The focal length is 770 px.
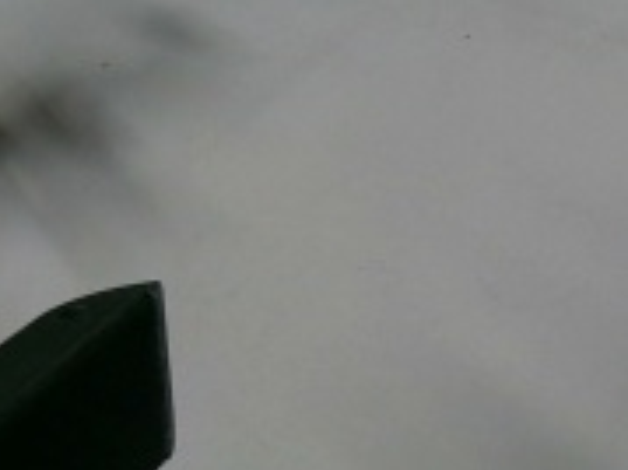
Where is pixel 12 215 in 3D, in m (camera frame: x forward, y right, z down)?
(0.366, -0.130, -0.008)

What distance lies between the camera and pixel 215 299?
0.903 ft

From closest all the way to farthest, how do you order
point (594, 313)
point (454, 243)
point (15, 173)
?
point (594, 313) → point (454, 243) → point (15, 173)

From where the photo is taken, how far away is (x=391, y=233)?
257 mm

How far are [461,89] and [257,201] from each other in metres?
0.088

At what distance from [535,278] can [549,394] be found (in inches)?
1.51

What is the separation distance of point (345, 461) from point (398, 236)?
7.8 cm

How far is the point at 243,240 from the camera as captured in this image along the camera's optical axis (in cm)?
28.9

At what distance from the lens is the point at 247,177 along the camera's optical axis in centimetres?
31.0

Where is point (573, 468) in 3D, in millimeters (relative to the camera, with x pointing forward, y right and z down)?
(180, 64, 58)

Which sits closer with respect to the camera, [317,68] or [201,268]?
[201,268]

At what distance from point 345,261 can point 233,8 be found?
196mm

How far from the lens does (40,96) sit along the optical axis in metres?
0.428

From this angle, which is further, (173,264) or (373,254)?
(173,264)

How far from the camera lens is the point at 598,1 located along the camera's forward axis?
28.3 centimetres

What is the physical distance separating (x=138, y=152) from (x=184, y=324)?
10.8cm

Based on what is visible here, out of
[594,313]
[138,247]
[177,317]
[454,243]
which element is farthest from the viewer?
[138,247]

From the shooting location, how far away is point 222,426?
0.787ft

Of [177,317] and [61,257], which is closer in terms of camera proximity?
[177,317]

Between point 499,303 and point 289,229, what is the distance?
0.295 feet

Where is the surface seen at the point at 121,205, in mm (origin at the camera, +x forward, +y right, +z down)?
(336, -78, -12)

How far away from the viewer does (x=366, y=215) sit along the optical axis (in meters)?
0.267

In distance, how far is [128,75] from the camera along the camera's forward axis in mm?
403
